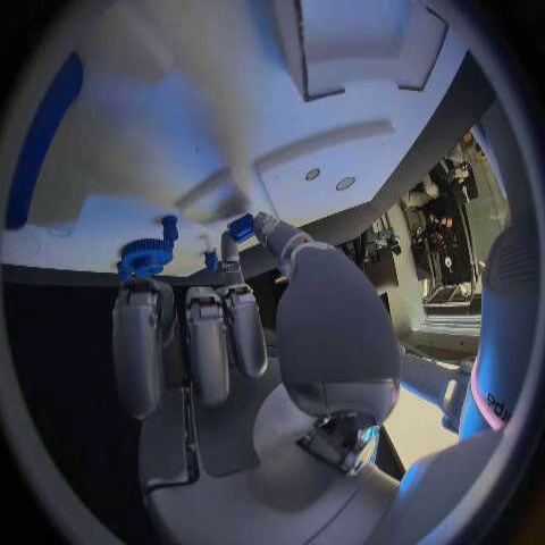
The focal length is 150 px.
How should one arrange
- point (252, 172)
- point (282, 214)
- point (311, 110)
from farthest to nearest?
point (282, 214), point (252, 172), point (311, 110)

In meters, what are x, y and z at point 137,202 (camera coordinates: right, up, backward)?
(-0.096, 0.041, -0.083)

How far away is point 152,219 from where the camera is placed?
107 millimetres

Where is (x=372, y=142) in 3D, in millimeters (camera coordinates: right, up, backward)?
(80, 80, -85)

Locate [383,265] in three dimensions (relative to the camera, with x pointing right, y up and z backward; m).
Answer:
(0.992, 0.052, -1.105)

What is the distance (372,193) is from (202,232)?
235mm

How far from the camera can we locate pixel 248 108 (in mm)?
61

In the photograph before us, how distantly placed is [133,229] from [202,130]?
10.1cm

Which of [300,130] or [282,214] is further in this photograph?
[282,214]

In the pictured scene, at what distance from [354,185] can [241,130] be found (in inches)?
5.38

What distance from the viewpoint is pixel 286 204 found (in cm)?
15.2

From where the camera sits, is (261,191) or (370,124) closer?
(370,124)

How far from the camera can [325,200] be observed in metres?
0.168

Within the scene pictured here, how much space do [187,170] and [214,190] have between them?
0.074 feet

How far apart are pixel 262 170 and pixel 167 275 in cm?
25.1

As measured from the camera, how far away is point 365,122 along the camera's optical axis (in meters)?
0.076

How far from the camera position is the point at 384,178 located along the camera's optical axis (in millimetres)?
147

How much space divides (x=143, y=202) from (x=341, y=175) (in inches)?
6.58

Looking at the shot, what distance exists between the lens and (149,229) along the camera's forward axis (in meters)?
0.116

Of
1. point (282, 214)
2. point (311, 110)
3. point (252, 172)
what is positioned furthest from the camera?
point (282, 214)

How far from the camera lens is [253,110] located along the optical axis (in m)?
0.063

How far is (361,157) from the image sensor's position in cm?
10.1
